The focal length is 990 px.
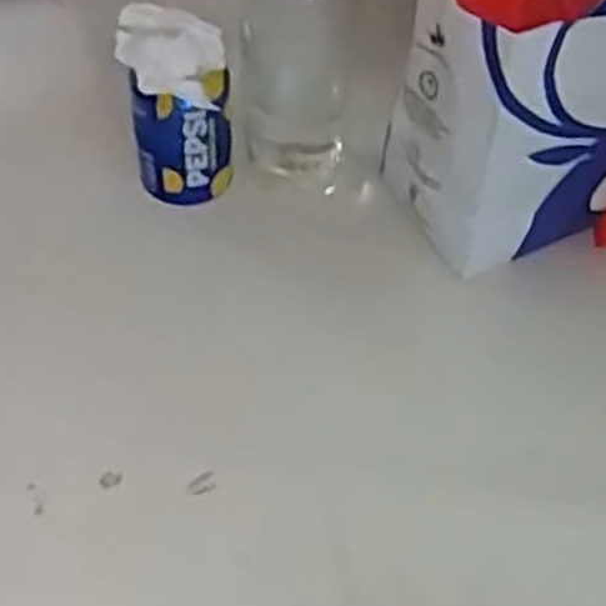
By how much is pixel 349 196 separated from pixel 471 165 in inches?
5.58

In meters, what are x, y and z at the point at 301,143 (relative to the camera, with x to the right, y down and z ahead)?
(-0.001, -0.117, 0.726)

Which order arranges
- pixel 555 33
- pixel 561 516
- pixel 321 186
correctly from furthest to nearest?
pixel 321 186 → pixel 561 516 → pixel 555 33

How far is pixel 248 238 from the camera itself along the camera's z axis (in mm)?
710

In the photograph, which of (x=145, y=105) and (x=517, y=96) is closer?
(x=517, y=96)

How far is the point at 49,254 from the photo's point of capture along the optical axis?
2.303 feet

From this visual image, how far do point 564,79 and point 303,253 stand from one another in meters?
0.227

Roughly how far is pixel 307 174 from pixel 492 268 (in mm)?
153

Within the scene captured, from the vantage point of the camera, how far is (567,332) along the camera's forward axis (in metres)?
0.649

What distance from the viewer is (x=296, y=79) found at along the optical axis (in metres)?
0.737

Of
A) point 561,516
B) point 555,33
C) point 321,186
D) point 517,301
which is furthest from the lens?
point 321,186

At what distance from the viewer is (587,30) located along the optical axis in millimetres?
533

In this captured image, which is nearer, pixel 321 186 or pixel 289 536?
pixel 289 536

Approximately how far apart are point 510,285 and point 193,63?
0.257 meters

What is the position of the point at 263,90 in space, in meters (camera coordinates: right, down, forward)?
(-0.028, -0.150, 0.703)

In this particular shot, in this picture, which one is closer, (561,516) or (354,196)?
(561,516)

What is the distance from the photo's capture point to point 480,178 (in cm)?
61.3

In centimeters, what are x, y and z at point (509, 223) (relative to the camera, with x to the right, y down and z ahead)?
(13.8, -5.3, 65.4)

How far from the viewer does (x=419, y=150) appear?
0.642 m

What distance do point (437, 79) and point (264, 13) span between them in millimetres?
210

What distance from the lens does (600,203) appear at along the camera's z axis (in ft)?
2.232

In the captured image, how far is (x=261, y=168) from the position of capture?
72.7cm

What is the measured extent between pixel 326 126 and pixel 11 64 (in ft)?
0.788
